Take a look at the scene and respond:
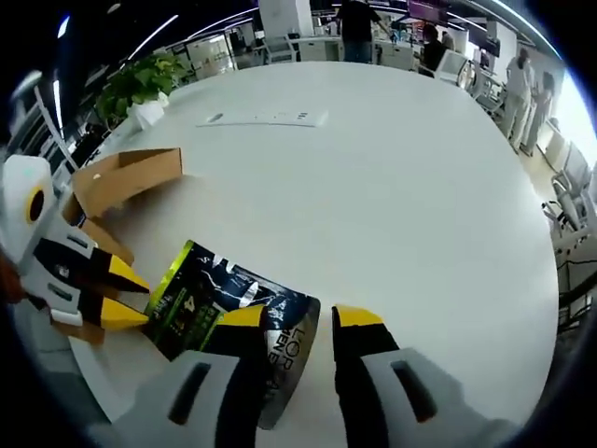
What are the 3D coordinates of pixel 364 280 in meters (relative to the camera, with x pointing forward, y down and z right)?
(0.145, 0.048, 0.052)

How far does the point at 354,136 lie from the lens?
0.256 metres

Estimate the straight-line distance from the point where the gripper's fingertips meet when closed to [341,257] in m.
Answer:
0.047

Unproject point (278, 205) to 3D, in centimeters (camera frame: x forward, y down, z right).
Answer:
(20.0, -1.5, -2.1)

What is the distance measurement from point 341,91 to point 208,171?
34.5cm

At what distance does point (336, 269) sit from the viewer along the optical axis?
0.506ft

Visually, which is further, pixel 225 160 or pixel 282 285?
pixel 225 160

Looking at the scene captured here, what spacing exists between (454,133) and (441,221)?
0.232 metres

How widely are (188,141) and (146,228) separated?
214 mm

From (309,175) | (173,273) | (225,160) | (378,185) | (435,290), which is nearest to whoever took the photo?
(435,290)

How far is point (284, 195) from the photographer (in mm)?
208

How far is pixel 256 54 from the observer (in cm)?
329.4

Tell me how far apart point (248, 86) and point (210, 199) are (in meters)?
0.497

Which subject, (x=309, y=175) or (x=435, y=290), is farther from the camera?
(x=309, y=175)

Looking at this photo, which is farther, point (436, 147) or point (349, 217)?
point (436, 147)

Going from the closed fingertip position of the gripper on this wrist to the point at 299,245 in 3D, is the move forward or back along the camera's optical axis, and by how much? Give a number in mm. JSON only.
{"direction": "forward", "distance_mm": 44}

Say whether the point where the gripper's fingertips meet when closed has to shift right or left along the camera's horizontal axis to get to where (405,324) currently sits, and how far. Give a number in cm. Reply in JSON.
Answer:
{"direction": "right", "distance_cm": 6.9}

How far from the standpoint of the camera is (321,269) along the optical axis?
0.512 feet

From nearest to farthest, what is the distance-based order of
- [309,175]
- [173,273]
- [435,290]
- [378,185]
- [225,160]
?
[435,290], [173,273], [378,185], [309,175], [225,160]

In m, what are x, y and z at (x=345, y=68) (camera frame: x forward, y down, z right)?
(0.530, -0.539, 0.165)

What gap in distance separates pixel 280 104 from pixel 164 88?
510 mm

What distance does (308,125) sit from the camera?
11.35 inches

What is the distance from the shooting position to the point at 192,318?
13.8 centimetres

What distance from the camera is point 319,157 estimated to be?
0.236 metres

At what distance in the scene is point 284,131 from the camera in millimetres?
287

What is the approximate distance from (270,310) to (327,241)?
0.076 meters

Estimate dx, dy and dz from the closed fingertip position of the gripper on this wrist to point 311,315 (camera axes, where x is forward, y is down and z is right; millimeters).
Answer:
(6, 15, -2)
